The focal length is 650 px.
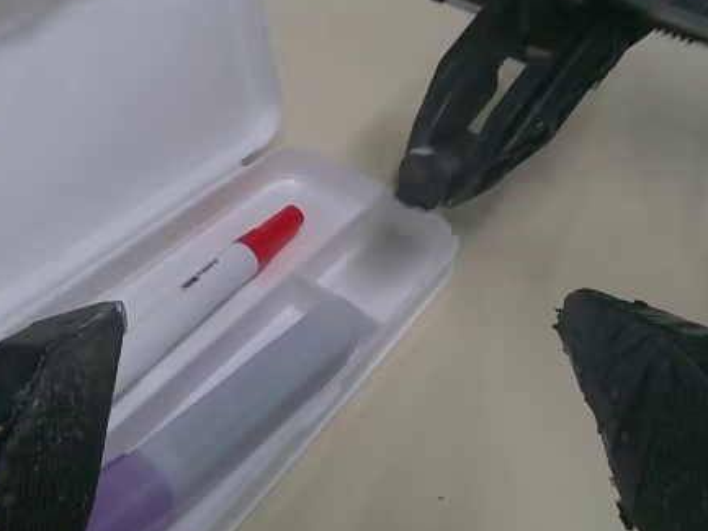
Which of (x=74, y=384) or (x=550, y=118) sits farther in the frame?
(x=550, y=118)

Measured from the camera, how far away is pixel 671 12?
0.628 feet

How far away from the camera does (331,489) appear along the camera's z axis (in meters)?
0.18

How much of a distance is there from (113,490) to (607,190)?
0.25m

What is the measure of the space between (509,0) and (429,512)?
6.37 inches

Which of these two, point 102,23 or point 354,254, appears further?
point 354,254

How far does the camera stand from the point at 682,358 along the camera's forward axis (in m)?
0.08

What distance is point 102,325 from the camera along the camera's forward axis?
0.09 metres

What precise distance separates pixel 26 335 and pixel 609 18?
0.19 m

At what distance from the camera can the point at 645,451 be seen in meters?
0.08

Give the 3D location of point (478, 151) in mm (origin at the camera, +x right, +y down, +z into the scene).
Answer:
(38, -35, 202)

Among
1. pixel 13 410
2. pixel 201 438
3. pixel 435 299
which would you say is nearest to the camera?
pixel 13 410

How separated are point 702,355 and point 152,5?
0.612ft

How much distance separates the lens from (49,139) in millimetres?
183

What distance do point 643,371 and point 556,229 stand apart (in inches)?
7.89

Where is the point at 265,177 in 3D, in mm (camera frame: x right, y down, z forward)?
(-37, -36, 264)

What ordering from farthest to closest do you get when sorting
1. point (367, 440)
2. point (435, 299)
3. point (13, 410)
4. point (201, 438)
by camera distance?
1. point (435, 299)
2. point (367, 440)
3. point (201, 438)
4. point (13, 410)

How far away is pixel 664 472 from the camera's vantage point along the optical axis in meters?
0.08

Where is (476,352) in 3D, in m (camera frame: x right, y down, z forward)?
(0.041, 0.030, 0.226)

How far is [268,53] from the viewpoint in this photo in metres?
0.25

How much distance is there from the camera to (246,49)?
0.790 feet

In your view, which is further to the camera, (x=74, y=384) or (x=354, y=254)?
(x=354, y=254)

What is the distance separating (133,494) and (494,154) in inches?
5.46
